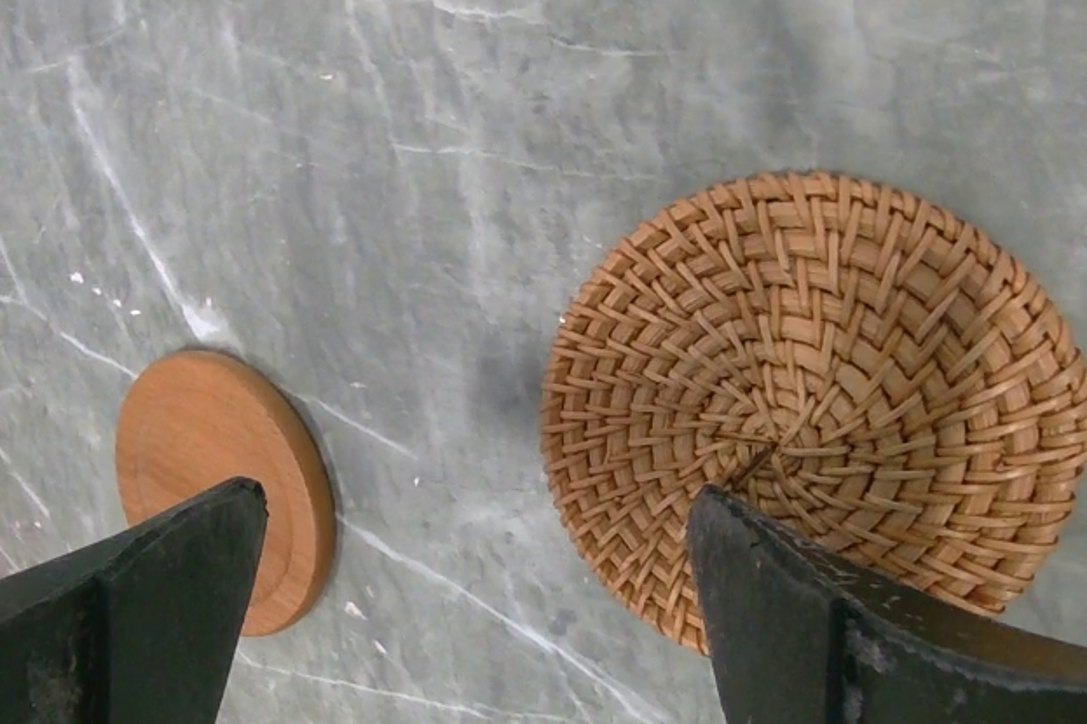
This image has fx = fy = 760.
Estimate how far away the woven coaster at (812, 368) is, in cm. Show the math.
True size ≈ 9.7 cm
Edges: (544, 436), (1085, 368)
Apparent size = √((1085 − 544)² + (436 − 368)²) = 545 px
Depth = focal length × true size / apparent size = 760 × 9.7 / 545 = 13.5 cm
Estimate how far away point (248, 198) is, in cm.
20.3
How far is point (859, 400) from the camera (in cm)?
13.3
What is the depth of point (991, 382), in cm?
12.3
